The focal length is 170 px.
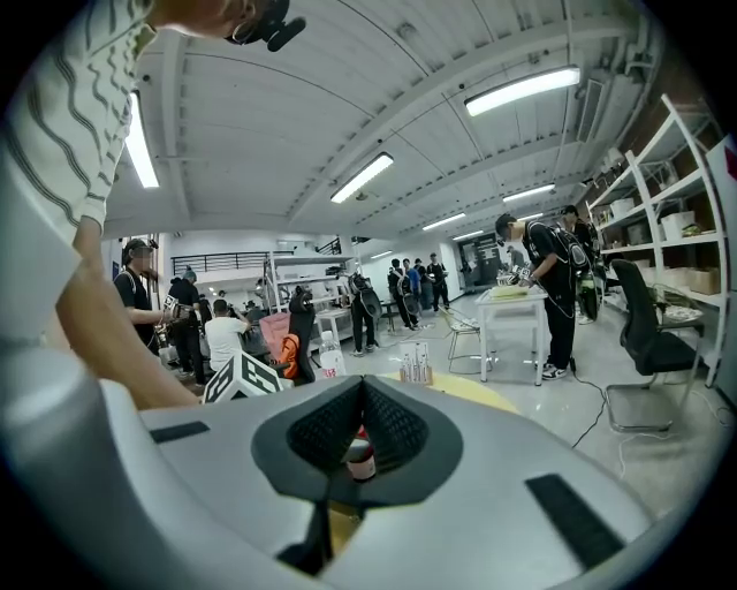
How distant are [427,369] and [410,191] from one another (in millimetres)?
3623

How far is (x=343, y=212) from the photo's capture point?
365.9 cm

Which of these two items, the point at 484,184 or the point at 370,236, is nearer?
the point at 484,184

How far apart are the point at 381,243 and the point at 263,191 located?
3125mm

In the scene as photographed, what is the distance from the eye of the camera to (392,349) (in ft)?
8.797

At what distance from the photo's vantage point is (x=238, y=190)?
211.5cm

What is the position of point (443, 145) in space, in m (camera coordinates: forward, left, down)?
(1.947, -1.066, -2.080)

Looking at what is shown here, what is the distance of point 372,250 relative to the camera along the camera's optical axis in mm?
4731

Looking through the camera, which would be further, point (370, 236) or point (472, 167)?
point (370, 236)

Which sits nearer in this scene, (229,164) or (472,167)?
(229,164)

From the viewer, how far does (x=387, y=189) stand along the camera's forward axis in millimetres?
3066

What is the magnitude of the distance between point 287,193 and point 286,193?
2.0 centimetres

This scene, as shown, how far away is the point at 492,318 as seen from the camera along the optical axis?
1410 millimetres

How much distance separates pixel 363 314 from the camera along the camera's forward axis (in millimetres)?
2948

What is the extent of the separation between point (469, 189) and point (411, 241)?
6.247 ft

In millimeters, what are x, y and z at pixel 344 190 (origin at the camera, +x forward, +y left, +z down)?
(2264, 349, -1428)

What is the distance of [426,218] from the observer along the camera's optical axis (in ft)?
14.479
